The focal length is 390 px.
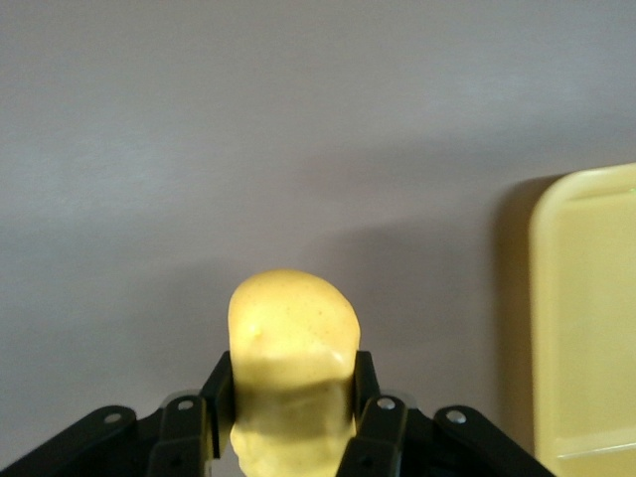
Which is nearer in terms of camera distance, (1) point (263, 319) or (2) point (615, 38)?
(1) point (263, 319)

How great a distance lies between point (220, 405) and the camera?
12.7 centimetres

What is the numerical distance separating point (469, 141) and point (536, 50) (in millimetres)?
70

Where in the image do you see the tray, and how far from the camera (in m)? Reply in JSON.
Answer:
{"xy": [586, 318], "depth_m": 0.275}

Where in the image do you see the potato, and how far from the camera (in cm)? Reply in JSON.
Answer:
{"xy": [293, 333], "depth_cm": 13.6}

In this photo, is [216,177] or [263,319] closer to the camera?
[263,319]

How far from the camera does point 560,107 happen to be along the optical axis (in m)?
0.25

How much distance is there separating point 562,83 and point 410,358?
0.21 metres

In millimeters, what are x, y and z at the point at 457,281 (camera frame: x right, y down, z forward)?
(96, 27, 270)

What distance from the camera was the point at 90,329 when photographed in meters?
0.26

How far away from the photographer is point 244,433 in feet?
0.47

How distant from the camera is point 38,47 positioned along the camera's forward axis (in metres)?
0.23

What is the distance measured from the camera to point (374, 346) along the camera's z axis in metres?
0.28

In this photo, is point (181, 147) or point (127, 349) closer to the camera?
point (181, 147)

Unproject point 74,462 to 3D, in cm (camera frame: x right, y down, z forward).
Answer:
(-5.9, 5.2, 9.1)

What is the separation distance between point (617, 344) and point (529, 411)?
8.1 centimetres

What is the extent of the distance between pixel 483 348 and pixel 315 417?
0.616ft

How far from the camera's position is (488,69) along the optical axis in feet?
0.81

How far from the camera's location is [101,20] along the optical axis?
22.9 cm
